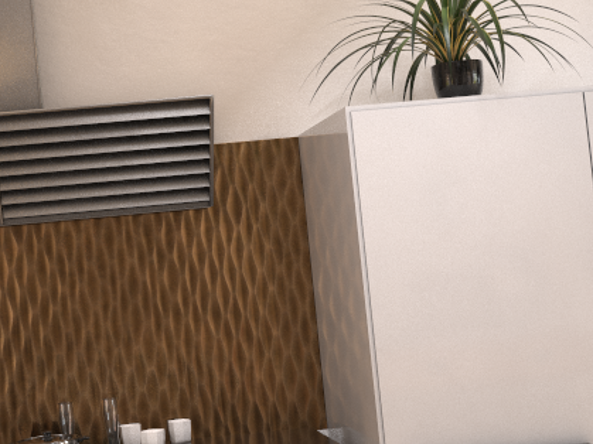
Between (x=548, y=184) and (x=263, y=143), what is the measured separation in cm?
111

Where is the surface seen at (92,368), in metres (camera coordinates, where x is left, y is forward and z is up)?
(0.74, 4.51, -0.53)

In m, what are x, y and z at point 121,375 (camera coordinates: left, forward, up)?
(0.64, 4.53, -0.56)

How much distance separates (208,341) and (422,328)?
3.19 feet

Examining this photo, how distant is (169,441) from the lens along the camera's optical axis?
4.54 m

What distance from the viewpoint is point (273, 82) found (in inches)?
185

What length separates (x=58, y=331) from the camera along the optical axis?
177 inches

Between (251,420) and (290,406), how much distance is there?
0.51 feet

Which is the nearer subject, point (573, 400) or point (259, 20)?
point (573, 400)

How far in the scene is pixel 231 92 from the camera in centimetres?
466

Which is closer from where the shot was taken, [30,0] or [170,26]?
[30,0]

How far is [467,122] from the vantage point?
3997 millimetres

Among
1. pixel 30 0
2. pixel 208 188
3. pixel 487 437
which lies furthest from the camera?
pixel 208 188

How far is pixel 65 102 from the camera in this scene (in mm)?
4542

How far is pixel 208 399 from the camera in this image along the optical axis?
4.59 m

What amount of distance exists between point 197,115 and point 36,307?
3.03ft

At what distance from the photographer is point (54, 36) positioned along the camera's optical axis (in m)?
4.55

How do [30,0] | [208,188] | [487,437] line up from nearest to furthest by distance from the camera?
1. [487,437]
2. [30,0]
3. [208,188]

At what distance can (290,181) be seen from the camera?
4686 millimetres

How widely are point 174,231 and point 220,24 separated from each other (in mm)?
790

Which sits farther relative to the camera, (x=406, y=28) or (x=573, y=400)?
(x=406, y=28)

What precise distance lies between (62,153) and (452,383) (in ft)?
4.96

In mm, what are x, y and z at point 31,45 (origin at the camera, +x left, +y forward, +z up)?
(907, 4229, 606)
